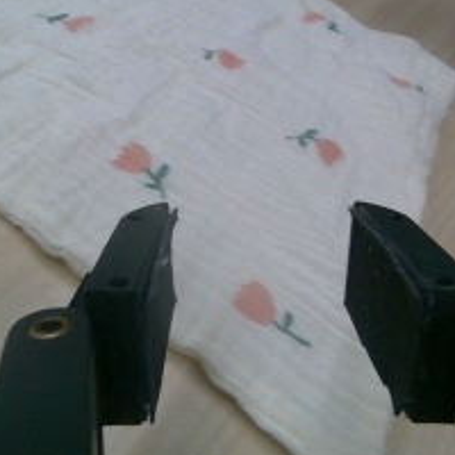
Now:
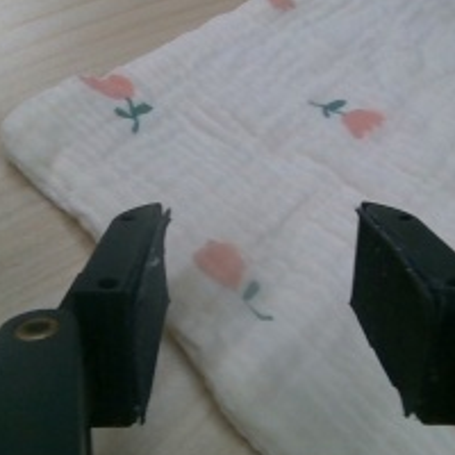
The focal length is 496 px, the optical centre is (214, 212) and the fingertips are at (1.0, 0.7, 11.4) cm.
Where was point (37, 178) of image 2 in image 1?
out of view
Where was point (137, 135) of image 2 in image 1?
out of view
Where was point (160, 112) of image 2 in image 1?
out of view
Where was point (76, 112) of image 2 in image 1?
out of view
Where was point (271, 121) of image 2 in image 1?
[2, 25]
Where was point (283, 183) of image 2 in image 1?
[7, 57]
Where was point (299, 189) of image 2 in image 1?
[18, 59]
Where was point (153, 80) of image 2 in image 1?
out of view
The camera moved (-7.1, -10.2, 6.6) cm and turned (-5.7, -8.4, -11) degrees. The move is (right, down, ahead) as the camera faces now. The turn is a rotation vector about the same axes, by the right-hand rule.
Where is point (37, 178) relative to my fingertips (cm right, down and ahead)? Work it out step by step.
Match in image 1: out of view, so can't triangulate
Estimated depth ≈ 15.1 cm
Right of the camera = (x - centre x) · depth / focal length = (37 - 214) · 15.1 / 496 = -5.4 cm
Down from the camera = (y - centre y) · depth / focal length = (178 - 212) · 15.1 / 496 = -1.0 cm
From the fingertips = (right, down, depth) - fingertips = (-5.4, -1.0, 15.1) - (1.0, 0.7, 11.4) = (-6.4, -1.7, 3.7) cm
If I closed now, would that point be between the fingertips? no
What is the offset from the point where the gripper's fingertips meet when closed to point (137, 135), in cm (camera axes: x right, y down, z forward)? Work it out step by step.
Match in image 1: out of view, so can't triangulate
Estimated depth ≈ 16.9 cm
Right of the camera = (x - centre x) · depth / focal length = (137 - 214) · 16.9 / 496 = -2.6 cm
Down from the camera = (y - centre y) · depth / focal length = (135 - 212) · 16.9 / 496 = -2.6 cm
From the fingertips = (right, down, depth) - fingertips = (-2.6, -2.6, 16.9) - (1.0, 0.7, 11.4) = (-3.6, -3.3, 5.5) cm
If I closed now, would that point be between the fingertips? no
